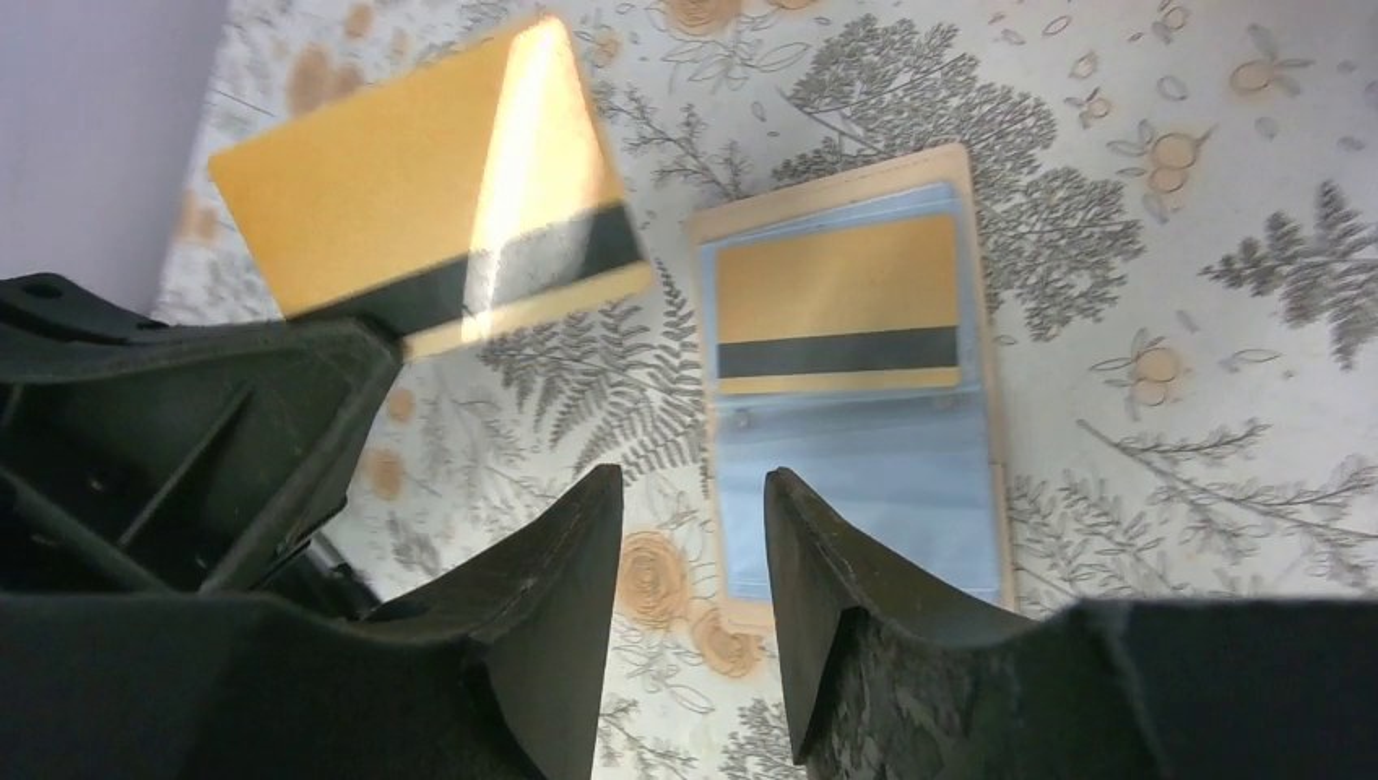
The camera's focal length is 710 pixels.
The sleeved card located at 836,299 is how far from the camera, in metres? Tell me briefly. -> The sleeved card located at 836,299 is at a depth of 0.239 metres.
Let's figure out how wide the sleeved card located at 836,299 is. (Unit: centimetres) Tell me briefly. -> The sleeved card located at 836,299 has a width of 5.4 centimetres.
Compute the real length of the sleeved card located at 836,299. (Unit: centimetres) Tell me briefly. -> Physically, the sleeved card located at 836,299 is about 8.6 centimetres in length.
